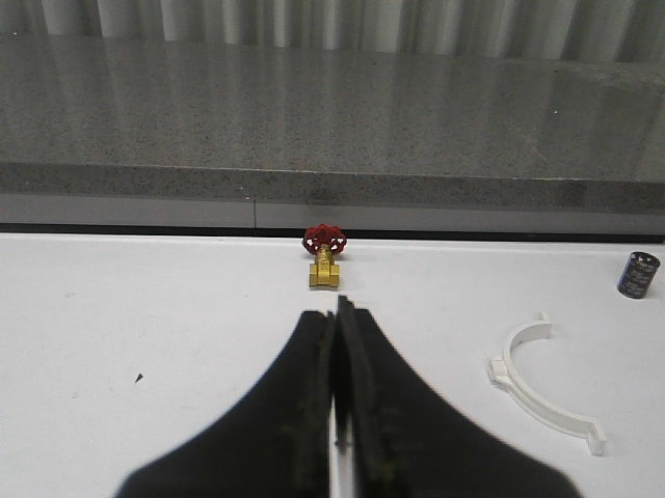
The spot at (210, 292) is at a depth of 55.5 cm.
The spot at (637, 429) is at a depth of 42.9 cm.
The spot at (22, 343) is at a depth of 47.9 cm.
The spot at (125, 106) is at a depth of 75.7 cm.
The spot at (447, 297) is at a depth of 56.7 cm.
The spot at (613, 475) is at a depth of 39.3 cm.
